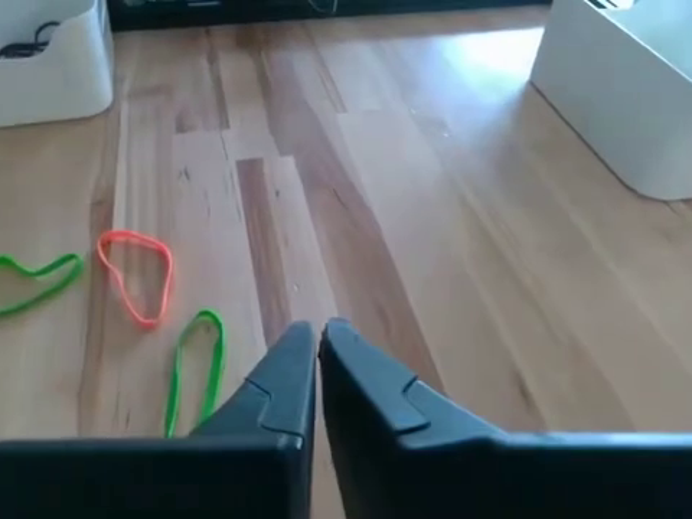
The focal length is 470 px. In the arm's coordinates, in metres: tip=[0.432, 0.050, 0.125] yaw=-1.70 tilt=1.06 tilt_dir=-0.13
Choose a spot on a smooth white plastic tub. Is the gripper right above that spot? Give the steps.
Smooth white plastic tub: pixel (632, 65)
Spot straight below the gripper: (301, 491)
Error right in the image ≈ 0.228 m
Error up in the image ≈ 0.246 m
Image right, in the arm's axes = (cos(yaw), sin(yaw)) = (cos(-1.70), sin(-1.70)) = (-0.129, -0.992)
Image up, in the arm's axes = (-sin(yaw), cos(yaw)) = (0.992, -0.129)
Move = error right × image right + error up × image up = 0.228 × (-0.129, -0.992) + 0.246 × (0.992, -0.129) = (0.215, -0.258) m
Goal = tip + move = (0.432, 0.050) + (0.215, -0.258) = (0.647, -0.208) m
Distance to move = √(0.215² + (-0.258)²) = 0.336 m
Lined up (within 0.02 m)? 0.336 ≥ 0.02, so no
